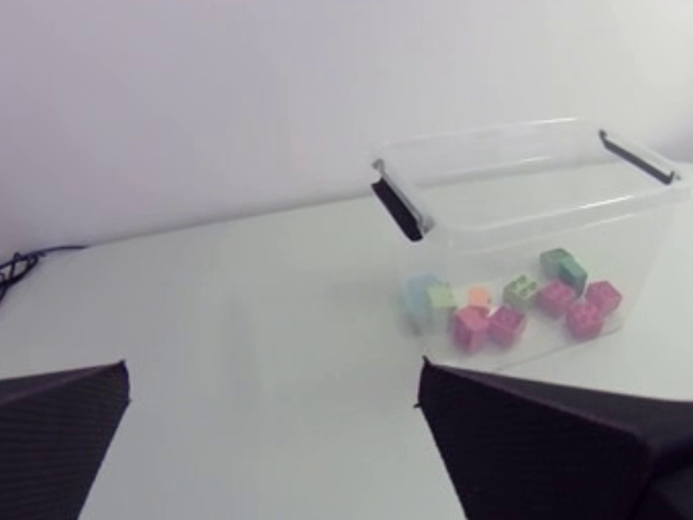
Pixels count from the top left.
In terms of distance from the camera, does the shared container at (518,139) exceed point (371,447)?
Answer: Yes.
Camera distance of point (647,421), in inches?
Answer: Around 2.0 in.
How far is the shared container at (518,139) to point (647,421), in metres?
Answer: It's about 0.467 m.
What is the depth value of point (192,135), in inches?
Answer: It's about 25.1 in away.
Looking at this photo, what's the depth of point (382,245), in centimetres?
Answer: 61.4 cm, roughly.
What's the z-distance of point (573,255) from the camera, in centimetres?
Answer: 34.3 cm, roughly.
